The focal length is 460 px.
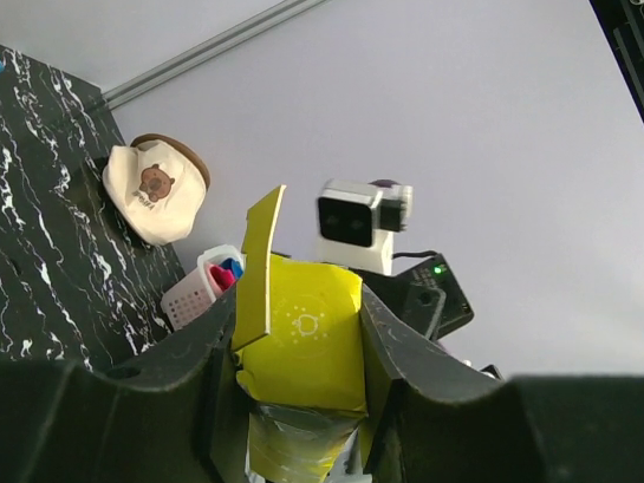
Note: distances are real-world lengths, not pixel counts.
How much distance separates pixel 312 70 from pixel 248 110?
0.155 m

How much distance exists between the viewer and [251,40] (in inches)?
36.79

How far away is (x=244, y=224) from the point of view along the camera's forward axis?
3.206 ft

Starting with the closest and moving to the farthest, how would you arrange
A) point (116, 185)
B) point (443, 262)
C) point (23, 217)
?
point (443, 262), point (23, 217), point (116, 185)

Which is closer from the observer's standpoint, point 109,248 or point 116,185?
point 109,248

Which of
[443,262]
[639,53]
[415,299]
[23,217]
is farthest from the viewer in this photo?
[639,53]

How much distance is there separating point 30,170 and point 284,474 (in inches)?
24.23

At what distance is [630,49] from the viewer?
263.4cm

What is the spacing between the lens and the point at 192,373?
0.070 metres

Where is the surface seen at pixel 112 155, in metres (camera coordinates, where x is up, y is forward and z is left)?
(0.148, 0.775, 0.358)

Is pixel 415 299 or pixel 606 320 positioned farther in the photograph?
pixel 606 320

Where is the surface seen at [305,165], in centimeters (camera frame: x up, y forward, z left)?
(15.8, 95.5, 3.5)

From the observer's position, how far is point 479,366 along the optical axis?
0.960 m

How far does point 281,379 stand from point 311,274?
0.029m

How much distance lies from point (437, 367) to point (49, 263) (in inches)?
23.61

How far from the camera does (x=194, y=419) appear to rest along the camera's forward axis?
6.2cm

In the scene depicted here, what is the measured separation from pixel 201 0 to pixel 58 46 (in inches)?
9.62

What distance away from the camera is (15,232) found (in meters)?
0.527

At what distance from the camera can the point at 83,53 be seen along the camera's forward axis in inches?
30.33

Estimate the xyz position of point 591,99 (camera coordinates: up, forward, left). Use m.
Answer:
(0.276, 0.892, -0.524)

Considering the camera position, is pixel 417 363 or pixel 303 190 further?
pixel 303 190

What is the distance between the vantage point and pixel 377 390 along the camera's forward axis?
87 millimetres
